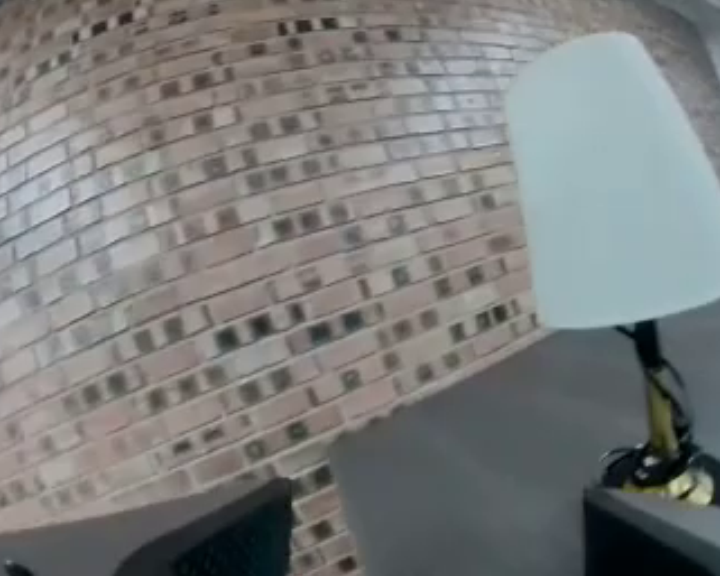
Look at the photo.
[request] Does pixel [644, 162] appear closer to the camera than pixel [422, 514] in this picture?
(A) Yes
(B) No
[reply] A
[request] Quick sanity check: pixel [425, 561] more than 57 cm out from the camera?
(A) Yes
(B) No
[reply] B
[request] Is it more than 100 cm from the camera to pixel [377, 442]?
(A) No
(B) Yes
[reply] A
